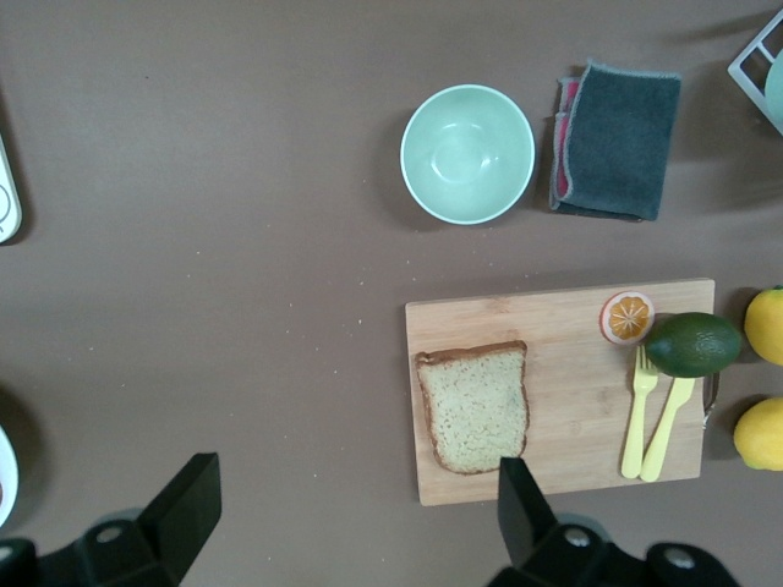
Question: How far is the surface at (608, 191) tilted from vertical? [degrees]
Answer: 72

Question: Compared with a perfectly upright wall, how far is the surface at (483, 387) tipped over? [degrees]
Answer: 88

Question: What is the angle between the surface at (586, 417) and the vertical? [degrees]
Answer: 88

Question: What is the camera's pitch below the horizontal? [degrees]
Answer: 78

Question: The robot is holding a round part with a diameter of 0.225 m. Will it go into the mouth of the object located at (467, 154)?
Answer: nope

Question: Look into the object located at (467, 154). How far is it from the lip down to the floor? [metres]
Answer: 0.042

